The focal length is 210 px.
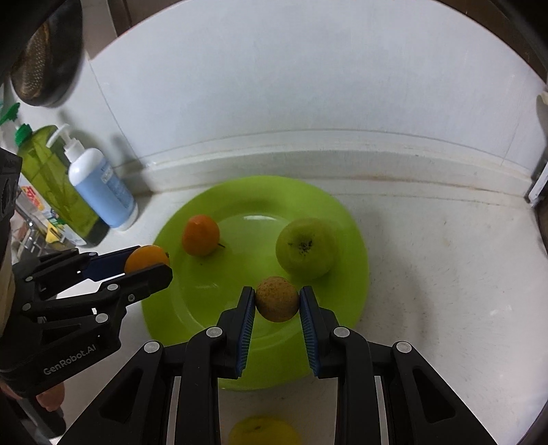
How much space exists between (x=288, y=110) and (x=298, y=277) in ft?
0.571

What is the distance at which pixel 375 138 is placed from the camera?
21.2 cm

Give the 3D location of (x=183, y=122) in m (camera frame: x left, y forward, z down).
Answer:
(0.115, 0.215, -0.140)

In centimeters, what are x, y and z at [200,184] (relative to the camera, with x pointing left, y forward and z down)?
(11.0, 28.2, -7.3)

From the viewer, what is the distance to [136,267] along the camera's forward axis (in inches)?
5.09

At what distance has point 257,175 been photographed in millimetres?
264

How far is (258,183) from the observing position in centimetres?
23.9

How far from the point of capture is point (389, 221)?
20.9cm

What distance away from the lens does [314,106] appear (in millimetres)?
195

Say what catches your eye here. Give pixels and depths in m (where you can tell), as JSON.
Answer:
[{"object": "green apple", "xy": [306, 247], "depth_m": 0.152}, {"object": "plate", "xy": [279, 355], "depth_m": 0.140}, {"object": "strainer", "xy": [45, 51]}, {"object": "green dish soap bottle", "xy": [55, 178]}, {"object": "brown round fruit", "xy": [277, 304], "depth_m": 0.109}, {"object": "yellow fruit", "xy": [264, 431]}]

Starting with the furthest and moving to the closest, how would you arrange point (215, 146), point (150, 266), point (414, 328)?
point (215, 146) > point (414, 328) > point (150, 266)

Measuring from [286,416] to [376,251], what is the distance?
17.1 centimetres

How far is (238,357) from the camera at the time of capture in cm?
6.8

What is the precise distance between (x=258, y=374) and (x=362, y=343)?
0.327 feet

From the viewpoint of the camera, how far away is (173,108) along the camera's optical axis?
0.649 ft

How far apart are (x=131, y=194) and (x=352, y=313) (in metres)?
0.323

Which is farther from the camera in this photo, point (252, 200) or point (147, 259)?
point (252, 200)

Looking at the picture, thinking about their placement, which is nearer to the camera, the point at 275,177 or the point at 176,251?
the point at 176,251
